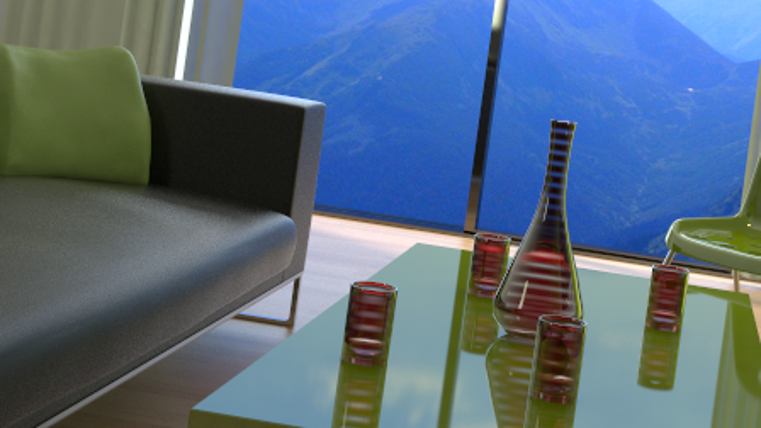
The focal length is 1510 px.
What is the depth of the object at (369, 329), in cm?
239.9
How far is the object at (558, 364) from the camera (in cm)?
232.8
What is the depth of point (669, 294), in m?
2.978
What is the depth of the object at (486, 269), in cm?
311.1
